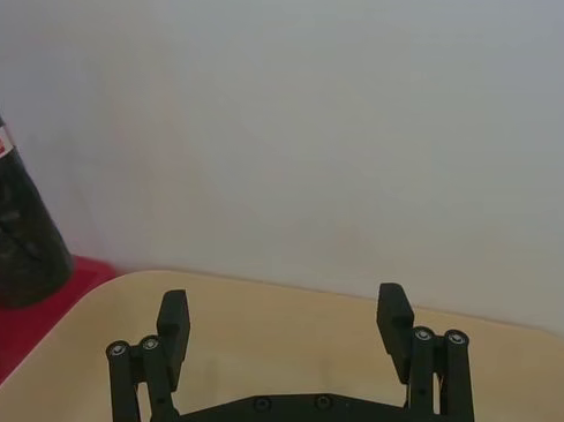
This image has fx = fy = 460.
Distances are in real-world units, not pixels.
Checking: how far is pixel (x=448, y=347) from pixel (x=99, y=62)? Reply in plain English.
Roughly 26.6 cm.
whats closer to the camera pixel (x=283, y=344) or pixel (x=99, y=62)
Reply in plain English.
Pixel (x=99, y=62) is closer.
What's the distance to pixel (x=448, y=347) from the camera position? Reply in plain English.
14.7 cm, roughly.
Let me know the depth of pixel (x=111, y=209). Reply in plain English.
Maybe 35.2 cm.
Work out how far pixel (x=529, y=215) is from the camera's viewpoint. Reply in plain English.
Estimated at 27.7 cm.
